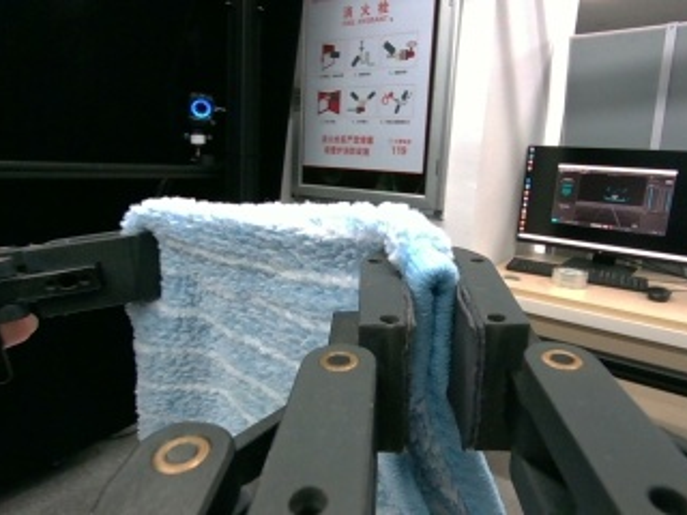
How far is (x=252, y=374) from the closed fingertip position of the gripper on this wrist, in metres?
0.083

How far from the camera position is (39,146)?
3.987 feet

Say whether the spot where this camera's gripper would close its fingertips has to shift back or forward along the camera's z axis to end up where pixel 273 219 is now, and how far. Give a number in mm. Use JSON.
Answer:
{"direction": "forward", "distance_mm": 40}

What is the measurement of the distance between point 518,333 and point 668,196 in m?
1.698

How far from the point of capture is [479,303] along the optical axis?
82mm

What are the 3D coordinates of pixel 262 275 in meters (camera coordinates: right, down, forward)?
(-0.026, 0.006, 0.157)

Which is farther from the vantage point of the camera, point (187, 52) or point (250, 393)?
point (187, 52)

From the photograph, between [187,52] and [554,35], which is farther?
[554,35]

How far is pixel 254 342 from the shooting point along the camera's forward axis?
16.5cm

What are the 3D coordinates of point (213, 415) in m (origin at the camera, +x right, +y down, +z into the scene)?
(-0.049, 0.060, 0.183)

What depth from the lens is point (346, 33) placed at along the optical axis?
5.120 feet

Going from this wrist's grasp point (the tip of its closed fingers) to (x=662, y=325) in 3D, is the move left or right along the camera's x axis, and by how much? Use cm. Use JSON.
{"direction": "right", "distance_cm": 79.2}

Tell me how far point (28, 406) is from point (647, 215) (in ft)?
6.478

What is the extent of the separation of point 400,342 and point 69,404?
5.535 feet

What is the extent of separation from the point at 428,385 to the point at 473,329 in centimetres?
1.9

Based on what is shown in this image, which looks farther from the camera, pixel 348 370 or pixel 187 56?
pixel 187 56

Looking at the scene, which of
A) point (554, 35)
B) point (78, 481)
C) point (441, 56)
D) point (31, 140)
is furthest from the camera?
point (554, 35)

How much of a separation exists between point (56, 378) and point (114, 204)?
537mm

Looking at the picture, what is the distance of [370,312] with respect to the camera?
0.261 ft

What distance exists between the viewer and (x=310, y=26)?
1648 mm

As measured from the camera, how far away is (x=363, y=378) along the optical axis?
65 millimetres

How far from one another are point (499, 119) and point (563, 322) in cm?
65.8

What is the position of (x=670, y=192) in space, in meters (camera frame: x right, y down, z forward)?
(1.053, -0.211, 1.411)

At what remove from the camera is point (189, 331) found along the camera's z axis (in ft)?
0.589

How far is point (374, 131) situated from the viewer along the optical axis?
1.557 meters

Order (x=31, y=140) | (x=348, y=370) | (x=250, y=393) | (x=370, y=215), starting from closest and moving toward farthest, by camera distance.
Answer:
(x=348, y=370), (x=370, y=215), (x=250, y=393), (x=31, y=140)

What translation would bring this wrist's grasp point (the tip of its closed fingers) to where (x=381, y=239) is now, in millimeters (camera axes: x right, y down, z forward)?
(-9, -11, 5)
